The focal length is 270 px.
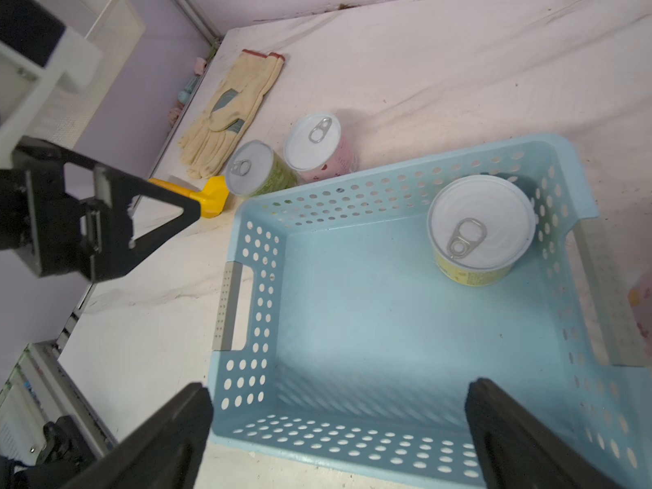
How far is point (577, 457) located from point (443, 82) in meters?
0.373

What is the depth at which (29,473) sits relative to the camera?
1.149 feet

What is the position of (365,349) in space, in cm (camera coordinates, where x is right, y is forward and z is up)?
(4.1, 28.0, -9.9)

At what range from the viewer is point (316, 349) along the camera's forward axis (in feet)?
0.996

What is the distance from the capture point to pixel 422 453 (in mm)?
193

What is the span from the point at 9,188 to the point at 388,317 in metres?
0.289

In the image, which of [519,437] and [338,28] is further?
[338,28]

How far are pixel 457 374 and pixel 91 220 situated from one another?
11.51 inches

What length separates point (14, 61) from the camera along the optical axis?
15.5 cm

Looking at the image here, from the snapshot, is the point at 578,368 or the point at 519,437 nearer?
the point at 519,437

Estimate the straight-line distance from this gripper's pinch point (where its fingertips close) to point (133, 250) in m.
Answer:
0.168

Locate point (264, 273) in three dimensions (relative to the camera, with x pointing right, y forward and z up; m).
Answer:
(-0.070, 0.322, -0.031)

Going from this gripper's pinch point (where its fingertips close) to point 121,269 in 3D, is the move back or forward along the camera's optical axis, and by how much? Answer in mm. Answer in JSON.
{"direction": "forward", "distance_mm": 87}

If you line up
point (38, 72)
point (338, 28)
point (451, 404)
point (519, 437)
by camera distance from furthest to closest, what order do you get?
point (338, 28)
point (451, 404)
point (38, 72)
point (519, 437)

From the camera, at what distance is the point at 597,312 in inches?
6.16

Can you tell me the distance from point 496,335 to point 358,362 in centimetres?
12.9

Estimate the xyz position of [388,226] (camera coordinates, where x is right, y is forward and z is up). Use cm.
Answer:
(7.1, 30.8, 2.0)

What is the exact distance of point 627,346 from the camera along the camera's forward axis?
0.465 feet

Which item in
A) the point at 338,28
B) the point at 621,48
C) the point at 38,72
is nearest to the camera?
the point at 38,72

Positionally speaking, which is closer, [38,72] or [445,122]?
[38,72]

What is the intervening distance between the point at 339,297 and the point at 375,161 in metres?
0.164

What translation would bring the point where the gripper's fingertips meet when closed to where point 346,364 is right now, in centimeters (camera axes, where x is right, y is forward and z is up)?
(1.7, 18.8, -6.6)

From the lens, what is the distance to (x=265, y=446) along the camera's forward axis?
0.704ft

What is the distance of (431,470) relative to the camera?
168mm

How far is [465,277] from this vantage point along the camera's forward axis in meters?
0.230

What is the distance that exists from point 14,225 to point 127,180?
66 millimetres

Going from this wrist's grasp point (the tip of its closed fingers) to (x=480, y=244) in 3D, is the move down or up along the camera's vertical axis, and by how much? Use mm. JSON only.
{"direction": "up", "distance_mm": 49}
